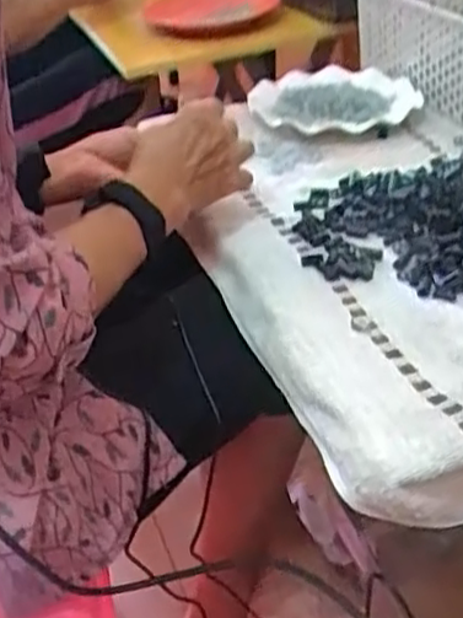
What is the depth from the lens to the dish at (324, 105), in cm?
90.3
